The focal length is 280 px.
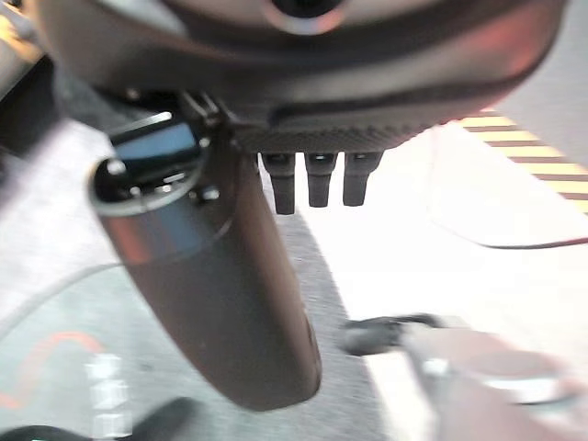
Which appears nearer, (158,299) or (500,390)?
(158,299)

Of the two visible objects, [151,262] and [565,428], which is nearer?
[151,262]

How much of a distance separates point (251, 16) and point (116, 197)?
0.151 ft

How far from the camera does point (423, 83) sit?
0.05 m

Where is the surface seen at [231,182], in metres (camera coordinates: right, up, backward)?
(-0.014, 0.011, -0.062)

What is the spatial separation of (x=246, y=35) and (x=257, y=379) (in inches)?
3.82

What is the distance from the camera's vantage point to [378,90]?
47mm

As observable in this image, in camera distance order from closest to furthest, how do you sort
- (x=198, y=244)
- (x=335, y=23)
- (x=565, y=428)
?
1. (x=335, y=23)
2. (x=198, y=244)
3. (x=565, y=428)

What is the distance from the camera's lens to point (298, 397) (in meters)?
0.11

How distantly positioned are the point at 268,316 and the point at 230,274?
2.1 centimetres

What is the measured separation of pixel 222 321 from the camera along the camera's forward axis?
74mm

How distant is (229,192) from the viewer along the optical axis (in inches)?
2.45

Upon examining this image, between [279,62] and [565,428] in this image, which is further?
[565,428]

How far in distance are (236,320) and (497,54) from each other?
78 mm

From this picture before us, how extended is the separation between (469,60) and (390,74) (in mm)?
12

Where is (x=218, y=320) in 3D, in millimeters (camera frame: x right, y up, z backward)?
(-20, -24, -73)

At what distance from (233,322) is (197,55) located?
0.06 meters

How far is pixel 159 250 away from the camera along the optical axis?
60mm

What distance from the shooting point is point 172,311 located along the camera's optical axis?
0.07 metres

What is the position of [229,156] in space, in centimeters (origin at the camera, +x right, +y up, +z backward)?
(-1.4, 1.6, -6.1)

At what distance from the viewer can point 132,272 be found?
64 millimetres

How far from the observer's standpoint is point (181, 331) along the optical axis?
7.3 cm

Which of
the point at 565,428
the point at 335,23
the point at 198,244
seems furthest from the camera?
the point at 565,428
